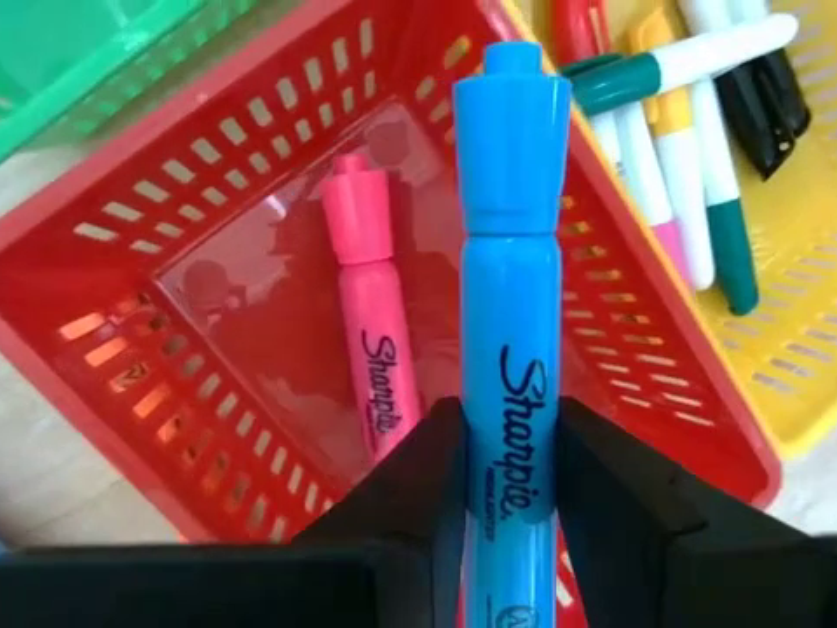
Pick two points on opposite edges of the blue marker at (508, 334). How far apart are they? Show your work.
True size: about 1.5 cm
Endpoints: (461, 334), (560, 334)
Size in the image = 560 - 461 = 99 px
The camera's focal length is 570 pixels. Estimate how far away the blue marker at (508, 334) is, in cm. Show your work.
Distance from the camera = focal length * true size / size in the image = 570 * 1.5 / 99 = 8.6 cm
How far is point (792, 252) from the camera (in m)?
0.201
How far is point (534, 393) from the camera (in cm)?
8.4
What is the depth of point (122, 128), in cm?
15.2
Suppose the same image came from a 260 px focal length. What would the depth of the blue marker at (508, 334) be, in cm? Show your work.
Distance from the camera = focal length * true size / size in the image = 260 * 1.5 / 99 = 3.9 cm
